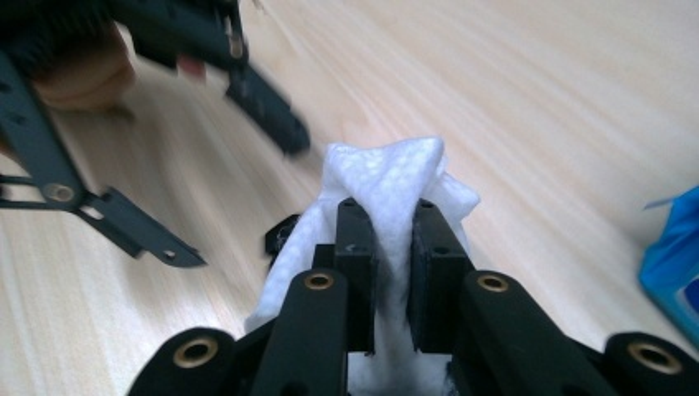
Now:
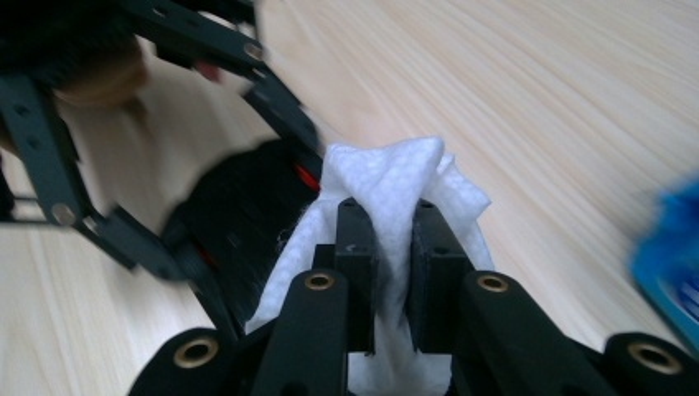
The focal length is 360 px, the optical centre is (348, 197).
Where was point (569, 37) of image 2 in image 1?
[560, 38]
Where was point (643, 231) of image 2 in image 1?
[648, 235]
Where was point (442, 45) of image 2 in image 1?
[432, 51]
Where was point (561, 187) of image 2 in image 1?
[560, 192]
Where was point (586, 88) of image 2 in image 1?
[580, 89]
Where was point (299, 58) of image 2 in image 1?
[287, 70]
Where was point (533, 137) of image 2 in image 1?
[529, 142]
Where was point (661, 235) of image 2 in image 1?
[668, 239]
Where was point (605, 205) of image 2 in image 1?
[607, 209]
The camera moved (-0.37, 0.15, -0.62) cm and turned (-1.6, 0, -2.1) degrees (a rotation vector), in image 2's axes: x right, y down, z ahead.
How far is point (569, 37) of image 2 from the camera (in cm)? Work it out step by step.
Same point in image 1: (560, 38)
Lens distortion: small
Corrected for the turn = (560, 38) rotated by (1.6, 0, 2.1) degrees = (569, 34)
Disparity in y = 34 − 37 = -3 px, too small to triangulate
Depth ≈ 24.2 cm
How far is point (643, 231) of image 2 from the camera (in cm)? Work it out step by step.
Same point in image 1: (648, 235)
Lens distortion: small
Corrected for the turn = (648, 235) rotated by (1.6, 0, 2.1) degrees = (646, 236)
Disparity in y = 236 − 231 = 5 px, too small to triangulate
Depth ≈ 16.4 cm
